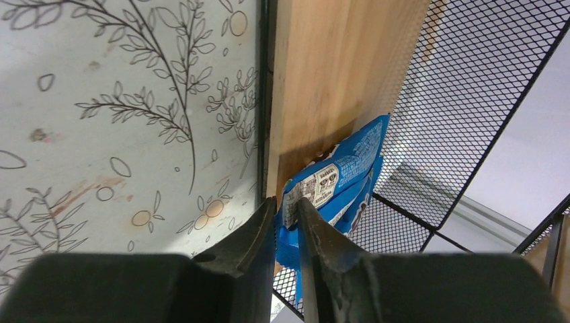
**Can you tell how far the spot at <449, 20> is from the camera?
A. 0.302m
B. 0.161m
C. 0.085m**
A

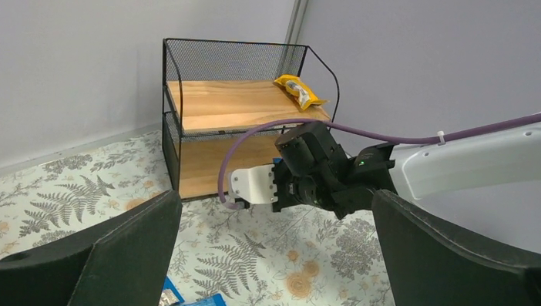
**Can you tell how far the spot at <326, 75> is from the camera?
A. 0.633m
B. 1.327m
C. 0.916m**
C

